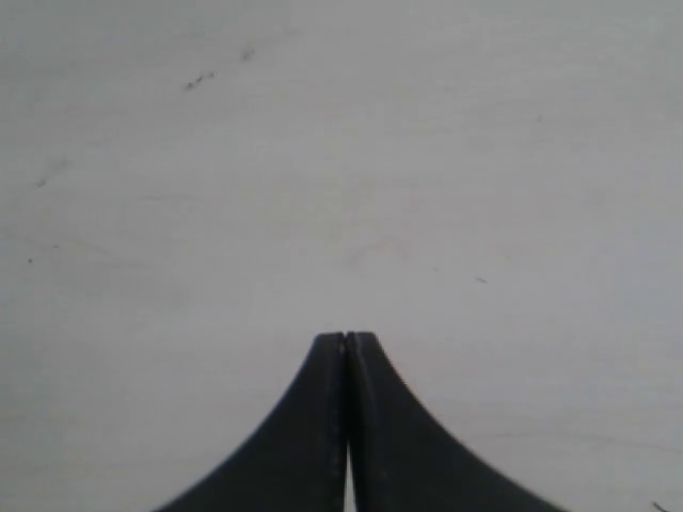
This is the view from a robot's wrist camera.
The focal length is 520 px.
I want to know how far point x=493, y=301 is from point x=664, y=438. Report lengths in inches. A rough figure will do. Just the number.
3
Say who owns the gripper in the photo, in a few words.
Can't tell from the photo
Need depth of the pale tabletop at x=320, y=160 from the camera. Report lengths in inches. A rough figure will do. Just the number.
9
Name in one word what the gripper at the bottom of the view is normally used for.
Grasping
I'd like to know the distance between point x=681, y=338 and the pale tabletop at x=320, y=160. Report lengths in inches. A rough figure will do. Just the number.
6
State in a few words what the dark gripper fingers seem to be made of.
Possibly black plastic or rubber
